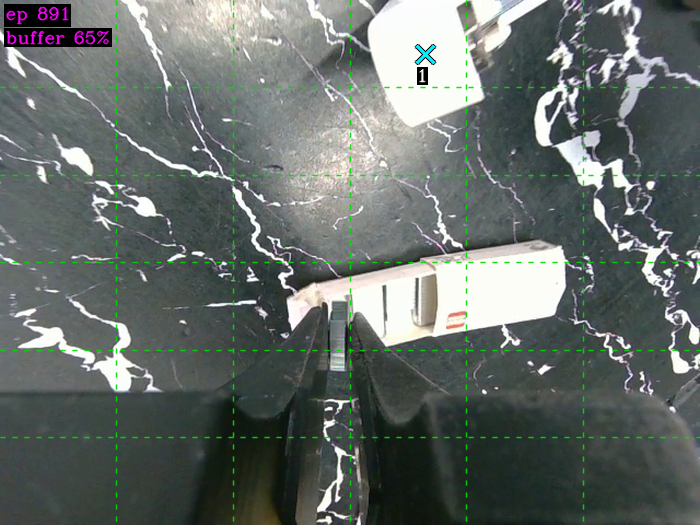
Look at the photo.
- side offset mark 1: Right 1.6 centimeters
